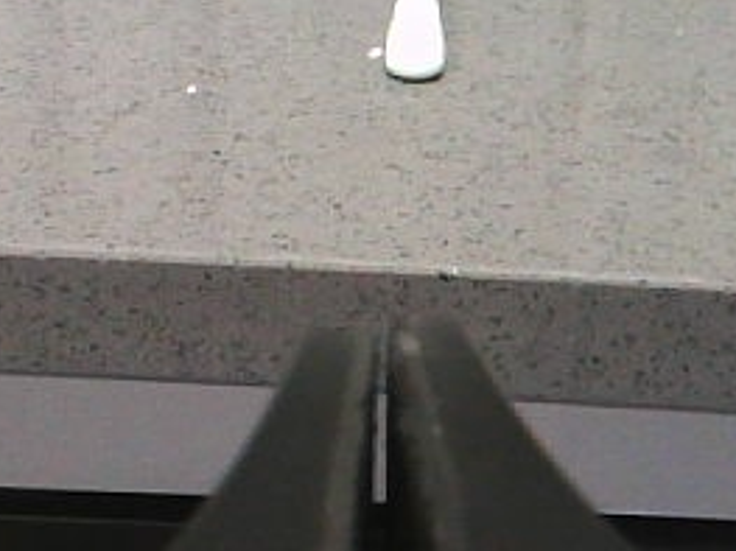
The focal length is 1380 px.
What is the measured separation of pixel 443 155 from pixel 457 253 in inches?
2.38

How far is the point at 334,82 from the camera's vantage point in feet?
1.590

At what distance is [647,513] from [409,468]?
0.337 metres

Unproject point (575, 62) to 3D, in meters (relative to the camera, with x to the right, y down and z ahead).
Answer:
(0.076, -0.078, 0.509)

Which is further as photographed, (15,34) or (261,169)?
(15,34)

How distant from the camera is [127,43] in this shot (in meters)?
0.510

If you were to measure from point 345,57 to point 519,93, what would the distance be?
2.65 inches

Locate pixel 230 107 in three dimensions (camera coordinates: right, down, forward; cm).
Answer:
(-4.6, -5.6, 46.4)

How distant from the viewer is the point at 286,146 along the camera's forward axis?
0.440 m

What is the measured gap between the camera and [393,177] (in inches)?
16.72

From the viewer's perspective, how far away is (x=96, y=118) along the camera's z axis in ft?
1.481

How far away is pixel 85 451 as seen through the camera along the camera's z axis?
0.421 metres

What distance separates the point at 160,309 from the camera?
1.271ft

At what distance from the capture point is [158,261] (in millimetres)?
380

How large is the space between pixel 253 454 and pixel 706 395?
31.5 centimetres

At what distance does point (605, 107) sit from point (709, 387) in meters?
0.121

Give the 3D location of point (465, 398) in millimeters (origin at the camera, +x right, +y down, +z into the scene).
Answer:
(7, 9, 106)

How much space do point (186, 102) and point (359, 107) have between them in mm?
58

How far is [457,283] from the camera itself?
38.0 centimetres
